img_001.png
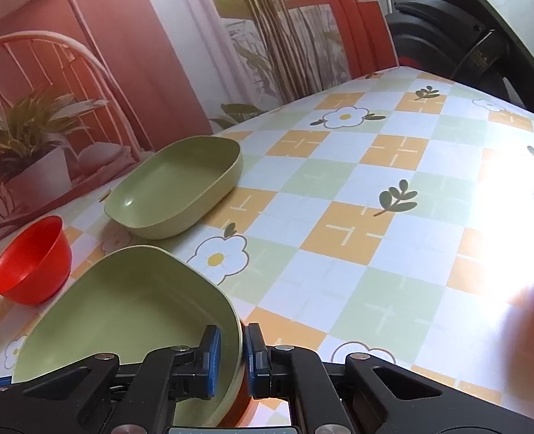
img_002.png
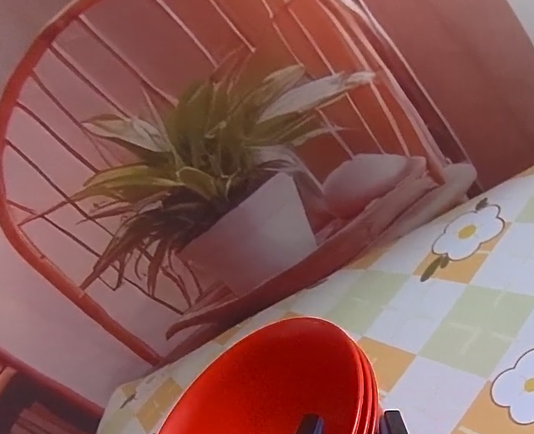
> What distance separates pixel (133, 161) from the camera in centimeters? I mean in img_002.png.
Around 47.7 cm
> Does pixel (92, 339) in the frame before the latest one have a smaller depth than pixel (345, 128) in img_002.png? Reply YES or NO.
YES
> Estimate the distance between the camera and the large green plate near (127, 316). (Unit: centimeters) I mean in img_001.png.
Around 18.3 cm
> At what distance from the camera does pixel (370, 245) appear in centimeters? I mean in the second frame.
Around 51.2 cm
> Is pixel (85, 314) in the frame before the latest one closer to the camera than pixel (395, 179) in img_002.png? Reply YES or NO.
YES
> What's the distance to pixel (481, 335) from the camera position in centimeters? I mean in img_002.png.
Around 26.3 cm
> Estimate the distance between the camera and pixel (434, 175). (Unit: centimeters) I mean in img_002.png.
Around 48.6 cm
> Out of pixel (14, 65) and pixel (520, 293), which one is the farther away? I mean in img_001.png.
Pixel (14, 65)
